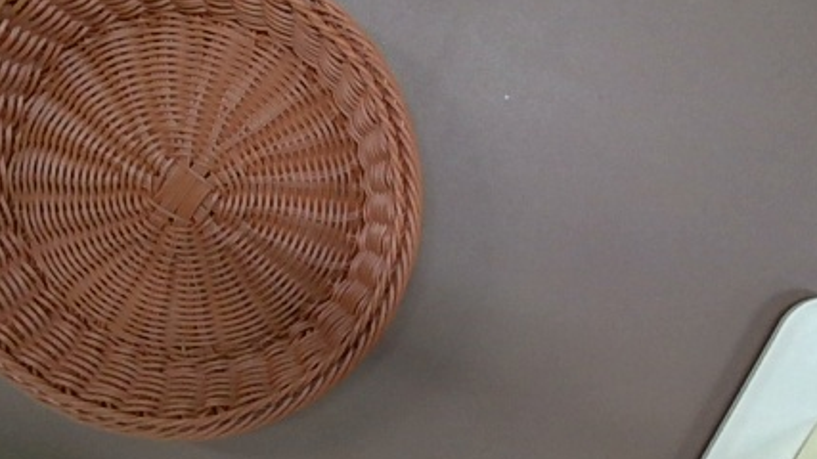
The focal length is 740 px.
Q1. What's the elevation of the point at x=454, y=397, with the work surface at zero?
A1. around 0.0 inches

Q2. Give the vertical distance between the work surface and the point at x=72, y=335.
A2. around 0.9 inches

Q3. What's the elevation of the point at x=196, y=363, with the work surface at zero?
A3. around 0.7 inches

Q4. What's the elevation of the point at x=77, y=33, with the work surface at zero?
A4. around 0.7 inches

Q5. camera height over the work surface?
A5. around 19.3 inches

